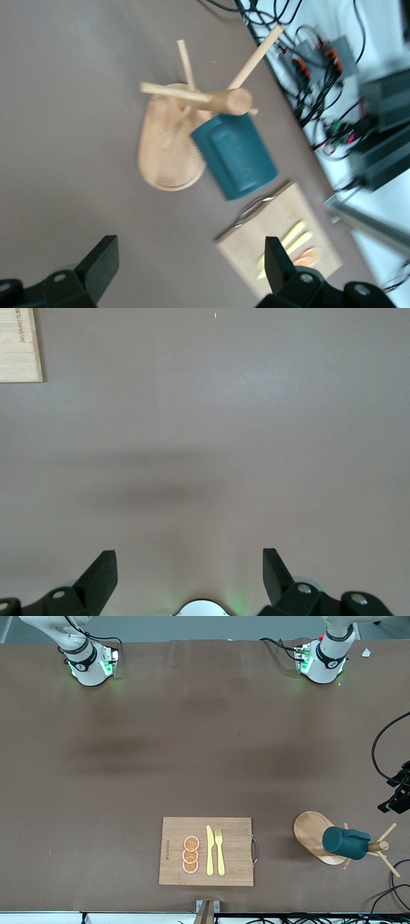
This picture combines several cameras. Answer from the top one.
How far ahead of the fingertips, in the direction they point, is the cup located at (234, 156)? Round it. 11 centimeters
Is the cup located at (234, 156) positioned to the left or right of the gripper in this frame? Right
